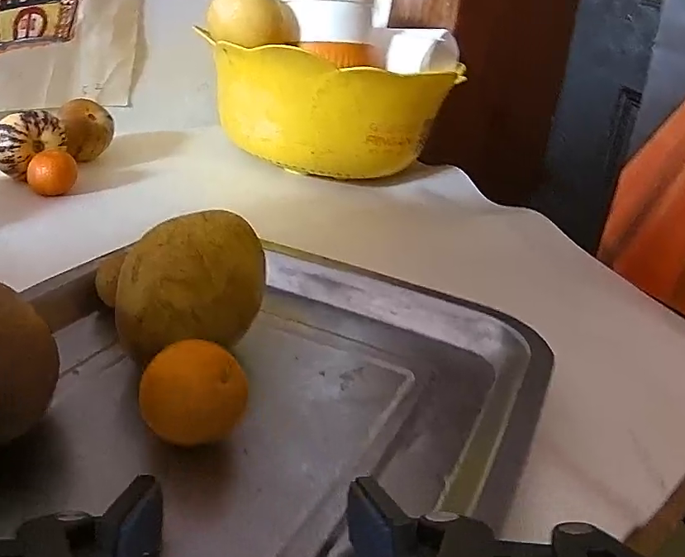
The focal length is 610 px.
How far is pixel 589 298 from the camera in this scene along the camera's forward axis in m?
0.375

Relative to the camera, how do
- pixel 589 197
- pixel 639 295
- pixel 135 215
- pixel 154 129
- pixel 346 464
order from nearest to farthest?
1. pixel 346 464
2. pixel 135 215
3. pixel 639 295
4. pixel 154 129
5. pixel 589 197

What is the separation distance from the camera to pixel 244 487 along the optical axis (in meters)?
0.177

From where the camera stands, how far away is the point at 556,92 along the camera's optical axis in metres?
0.682

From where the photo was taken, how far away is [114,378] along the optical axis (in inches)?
8.42

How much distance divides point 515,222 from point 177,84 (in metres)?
0.313

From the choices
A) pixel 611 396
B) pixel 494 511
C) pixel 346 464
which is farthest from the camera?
pixel 611 396

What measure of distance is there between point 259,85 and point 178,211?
11.5 cm

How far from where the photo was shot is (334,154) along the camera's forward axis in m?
0.446

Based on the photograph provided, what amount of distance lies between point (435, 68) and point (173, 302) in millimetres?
347

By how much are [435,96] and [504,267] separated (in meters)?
0.143

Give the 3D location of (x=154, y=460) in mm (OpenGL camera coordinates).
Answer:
(-58, -57, -181)

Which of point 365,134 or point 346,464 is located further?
point 365,134

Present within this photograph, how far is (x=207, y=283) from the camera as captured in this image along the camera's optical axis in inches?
8.24

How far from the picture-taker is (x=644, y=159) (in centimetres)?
63.0

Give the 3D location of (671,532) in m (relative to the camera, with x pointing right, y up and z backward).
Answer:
(0.135, -0.095, -0.207)

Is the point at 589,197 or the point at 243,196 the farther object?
the point at 589,197

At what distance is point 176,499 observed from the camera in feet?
0.550

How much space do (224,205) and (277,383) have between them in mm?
193

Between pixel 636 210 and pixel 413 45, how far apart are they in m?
0.348

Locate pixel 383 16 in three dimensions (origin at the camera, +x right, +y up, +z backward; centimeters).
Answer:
(4.5, 24.7, -55.0)

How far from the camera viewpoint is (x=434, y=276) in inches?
13.93

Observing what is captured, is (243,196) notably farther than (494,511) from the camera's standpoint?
Yes
